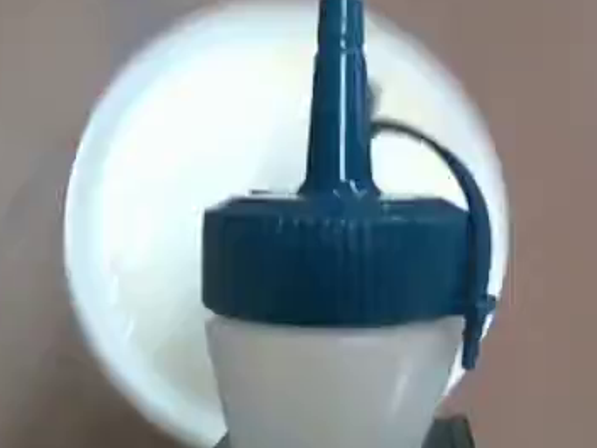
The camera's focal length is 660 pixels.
straight-line distance the white IKEA plate at (146, 225) to the point at (486, 185) = 148 mm
straight-line distance the point at (393, 83) to the point at (225, 21) = 75 mm
straight-line distance the point at (75, 279) to the point at (4, 445) = 67 mm
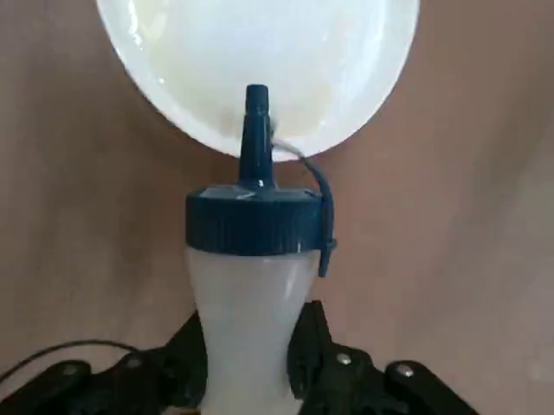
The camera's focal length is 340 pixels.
straight-line distance the white IKEA plate at (260, 53) to the point at (524, 349) = 532 mm
straight-line distance the point at (348, 173) to the point at (449, 108) = 106 mm
straight-line distance the point at (490, 59) to the point at (24, 312) = 387 mm
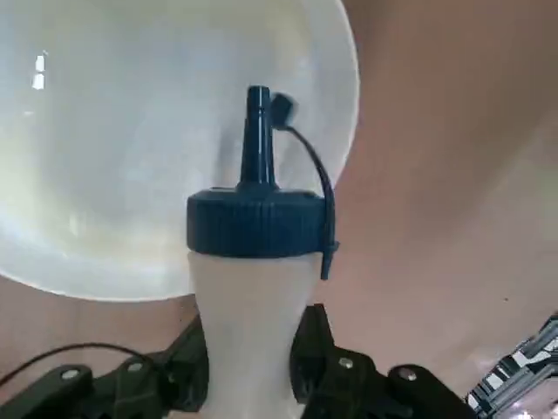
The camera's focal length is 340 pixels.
straight-line distance the point at (330, 80) to the white IKEA plate at (113, 157) = 106 mm
straight-line distance the point at (10, 131) to the point at (222, 109) = 85 mm
straight-line distance the point at (15, 151) to the point at (349, 225) = 202 mm
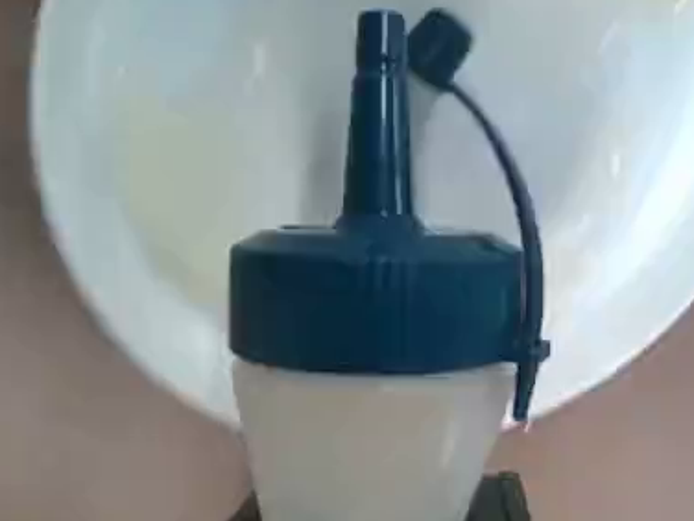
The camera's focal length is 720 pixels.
straight-line distance the point at (143, 231) to the white IKEA plate at (648, 54) = 132 mm
straight-line distance the point at (259, 215) to the point at (604, 405) = 154 mm
straight-line distance the point at (447, 78) to the point at (224, 34) = 53 mm
